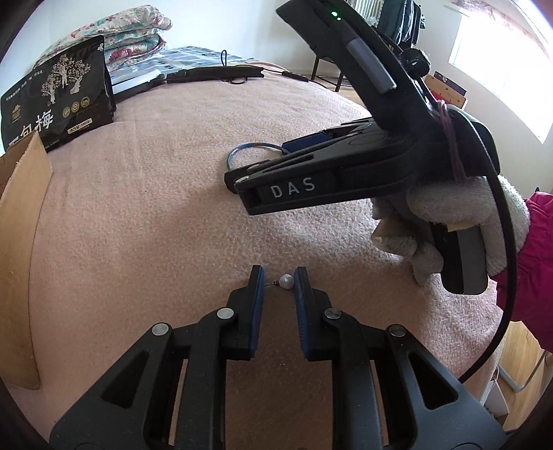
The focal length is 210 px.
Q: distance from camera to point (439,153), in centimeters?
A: 6 cm
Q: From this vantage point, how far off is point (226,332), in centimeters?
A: 7 cm
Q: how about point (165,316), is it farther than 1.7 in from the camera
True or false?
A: true
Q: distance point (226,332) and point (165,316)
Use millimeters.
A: 56 mm
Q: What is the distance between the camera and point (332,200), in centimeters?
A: 9 cm
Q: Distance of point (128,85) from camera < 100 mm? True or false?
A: false
